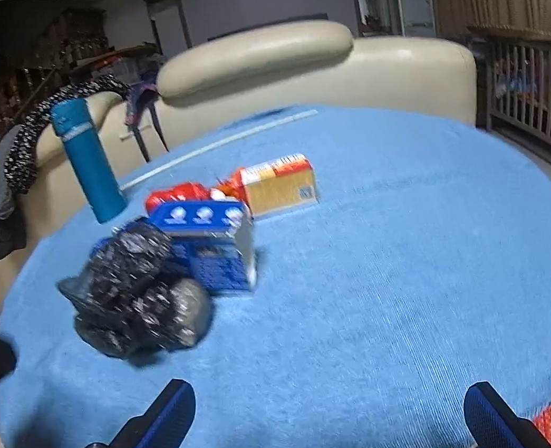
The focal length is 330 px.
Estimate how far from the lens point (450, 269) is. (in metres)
0.224 m
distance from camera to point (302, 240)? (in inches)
11.9 in
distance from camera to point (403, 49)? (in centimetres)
73.8 cm
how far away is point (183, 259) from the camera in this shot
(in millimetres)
246 mm
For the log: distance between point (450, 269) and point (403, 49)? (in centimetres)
75.3 cm
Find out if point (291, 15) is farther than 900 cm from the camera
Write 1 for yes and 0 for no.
0
